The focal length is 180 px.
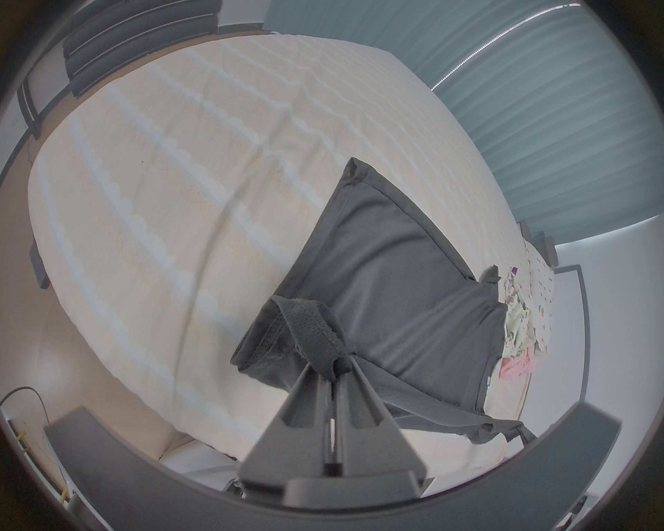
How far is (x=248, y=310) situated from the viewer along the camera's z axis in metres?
0.149

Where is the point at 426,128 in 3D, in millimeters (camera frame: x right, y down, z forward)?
(284, -410, 413)

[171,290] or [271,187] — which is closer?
[171,290]

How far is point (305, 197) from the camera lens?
19.6 cm

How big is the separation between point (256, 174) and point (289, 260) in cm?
10.1

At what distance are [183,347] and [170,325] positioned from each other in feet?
0.070

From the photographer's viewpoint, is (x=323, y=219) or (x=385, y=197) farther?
(x=385, y=197)

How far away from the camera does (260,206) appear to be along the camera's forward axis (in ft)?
0.559

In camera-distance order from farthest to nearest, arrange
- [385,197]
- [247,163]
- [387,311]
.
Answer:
1. [385,197]
2. [387,311]
3. [247,163]

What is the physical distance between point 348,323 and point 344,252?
0.250ft

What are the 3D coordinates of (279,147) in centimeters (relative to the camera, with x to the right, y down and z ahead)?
(-6.3, -14.4, 19.0)

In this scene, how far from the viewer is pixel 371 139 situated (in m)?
0.271

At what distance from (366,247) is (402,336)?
0.122 metres

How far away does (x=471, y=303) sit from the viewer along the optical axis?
314 millimetres

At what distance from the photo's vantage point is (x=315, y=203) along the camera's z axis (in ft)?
0.659

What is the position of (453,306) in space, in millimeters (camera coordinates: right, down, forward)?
(219, 72, 278)

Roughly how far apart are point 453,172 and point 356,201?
423 millimetres

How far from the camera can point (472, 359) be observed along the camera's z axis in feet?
0.972

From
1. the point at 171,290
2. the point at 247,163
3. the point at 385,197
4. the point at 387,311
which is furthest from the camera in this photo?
the point at 385,197

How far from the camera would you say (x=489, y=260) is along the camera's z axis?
425 millimetres

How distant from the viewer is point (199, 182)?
0.474ft

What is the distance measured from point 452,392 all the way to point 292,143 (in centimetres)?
48.2

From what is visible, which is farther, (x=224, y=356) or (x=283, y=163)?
(x=283, y=163)
